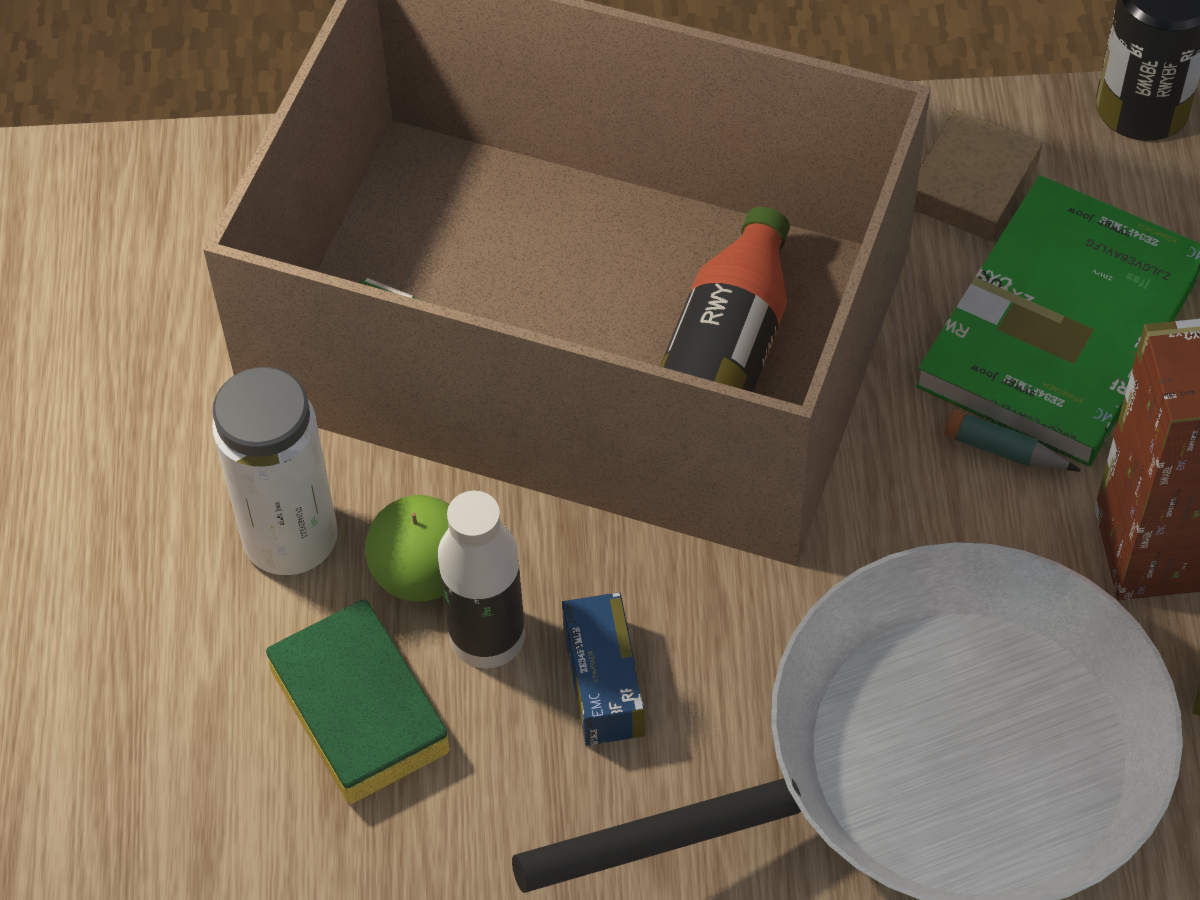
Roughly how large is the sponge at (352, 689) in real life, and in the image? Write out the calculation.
Physical span ~ 11.1 cm
Edges: (314, 623), (403, 776)
Span in the image = sqrt((403 - 314)**2 + (776 - 623)**2) = 177 px
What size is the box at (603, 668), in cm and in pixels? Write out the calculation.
Physical span ~ 8.9 cm
Edges: (590, 597), (617, 740)
Span in the image = sqrt((617 - 590)**2 + (740 - 597)**2) = 146 px
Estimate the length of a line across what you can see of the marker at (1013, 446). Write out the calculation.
Physical span ~ 8.8 cm
Edges: (948, 422), (1079, 470)
Span in the image = sqrt((1079 - 948)**2 + (470 - 422)**2) = 140 px
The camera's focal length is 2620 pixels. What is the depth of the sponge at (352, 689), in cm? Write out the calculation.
Depth = focal length * physical span / span in the image = 2620 * 11.1 / 177 = 164.3 cm
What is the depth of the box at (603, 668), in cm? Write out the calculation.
Depth = focal length * physical span / span in the image = 2620 * 8.9 / 146 = 159.7 cm
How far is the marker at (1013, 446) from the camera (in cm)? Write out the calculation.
Depth = focal length * physical span / span in the image = 2620 * 8.8 / 140 = 164.7 cm
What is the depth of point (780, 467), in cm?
155.7
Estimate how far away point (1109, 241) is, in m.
1.750
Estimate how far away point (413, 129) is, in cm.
183.7
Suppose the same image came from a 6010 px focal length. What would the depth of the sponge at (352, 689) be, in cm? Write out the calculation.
Depth = focal length * physical span / span in the image = 6010 * 11.1 / 177 = 376.9 cm
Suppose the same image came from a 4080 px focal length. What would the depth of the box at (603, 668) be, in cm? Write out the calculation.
Depth = focal length * physical span / span in the image = 4080 * 8.9 / 146 = 248.7 cm
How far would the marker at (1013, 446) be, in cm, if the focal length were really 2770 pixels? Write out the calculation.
Depth = focal length * physical span / span in the image = 2770 * 8.8 / 140 = 174.1 cm
